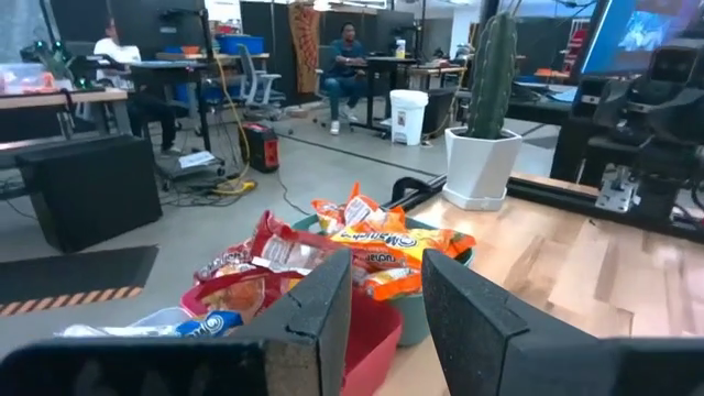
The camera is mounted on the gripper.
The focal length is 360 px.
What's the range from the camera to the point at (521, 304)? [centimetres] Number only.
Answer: 7.0
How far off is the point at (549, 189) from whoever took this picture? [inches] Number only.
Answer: 29.4
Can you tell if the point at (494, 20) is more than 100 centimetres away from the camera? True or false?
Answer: False.
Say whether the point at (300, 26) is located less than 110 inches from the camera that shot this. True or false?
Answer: False.
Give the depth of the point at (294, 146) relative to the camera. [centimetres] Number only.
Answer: 413.1
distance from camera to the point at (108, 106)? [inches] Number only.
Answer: 97.9
